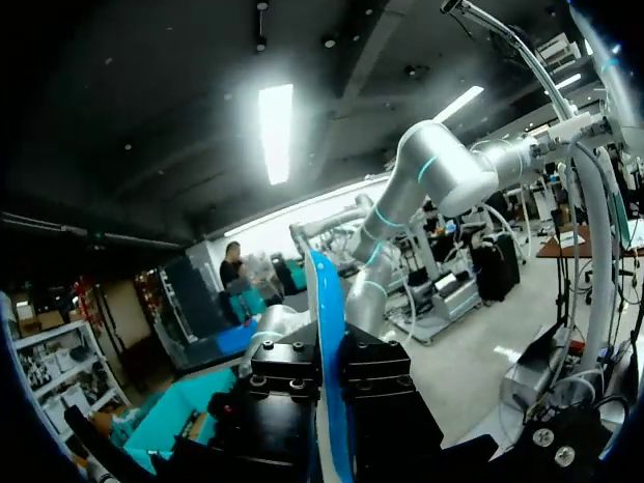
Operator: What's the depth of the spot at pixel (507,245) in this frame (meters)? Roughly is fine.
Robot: Its depth is about 1.50 meters.
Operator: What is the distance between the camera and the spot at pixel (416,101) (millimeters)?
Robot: Somewhere near 2885 millimeters.
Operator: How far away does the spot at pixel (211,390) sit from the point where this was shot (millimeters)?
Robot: Roughly 556 millimeters.
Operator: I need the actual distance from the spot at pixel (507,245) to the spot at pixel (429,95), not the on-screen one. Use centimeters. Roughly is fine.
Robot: Around 282 centimeters, point to point.
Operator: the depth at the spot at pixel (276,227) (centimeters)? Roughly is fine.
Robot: Approximately 494 centimeters.
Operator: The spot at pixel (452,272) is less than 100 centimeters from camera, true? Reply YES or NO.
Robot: NO
